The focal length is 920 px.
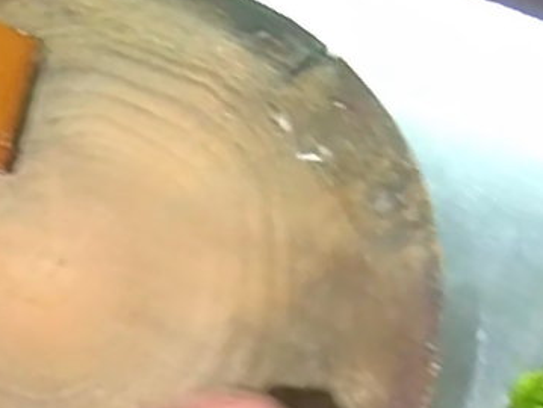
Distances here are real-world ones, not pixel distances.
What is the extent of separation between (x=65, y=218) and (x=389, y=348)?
0.764 feet

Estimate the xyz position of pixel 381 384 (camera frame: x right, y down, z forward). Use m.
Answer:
(0.065, 0.106, 0.553)

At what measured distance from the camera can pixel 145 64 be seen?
2.126ft

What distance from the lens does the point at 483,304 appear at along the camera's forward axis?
665 mm

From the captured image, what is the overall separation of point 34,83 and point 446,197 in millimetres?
320

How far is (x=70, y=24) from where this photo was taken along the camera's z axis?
0.66 meters

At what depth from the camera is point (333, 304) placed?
0.58 meters

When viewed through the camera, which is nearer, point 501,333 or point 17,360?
point 17,360

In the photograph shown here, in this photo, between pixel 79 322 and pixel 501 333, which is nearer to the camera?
pixel 79 322

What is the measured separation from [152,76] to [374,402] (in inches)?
10.69

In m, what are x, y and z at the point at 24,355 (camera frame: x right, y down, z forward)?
(-0.156, 0.096, 0.579)

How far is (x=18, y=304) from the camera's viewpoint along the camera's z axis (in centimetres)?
59.6

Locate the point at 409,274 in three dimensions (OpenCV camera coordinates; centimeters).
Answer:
(8.5, 4.3, 57.9)

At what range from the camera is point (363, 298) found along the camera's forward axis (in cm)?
57.8

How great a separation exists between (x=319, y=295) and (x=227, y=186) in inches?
3.87

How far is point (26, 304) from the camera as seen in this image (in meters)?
0.59

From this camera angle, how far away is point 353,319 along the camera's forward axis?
0.57 m

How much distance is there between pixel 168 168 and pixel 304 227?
0.343 ft

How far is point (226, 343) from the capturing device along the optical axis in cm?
57.6

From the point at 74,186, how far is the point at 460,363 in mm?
294

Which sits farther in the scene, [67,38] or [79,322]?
[67,38]
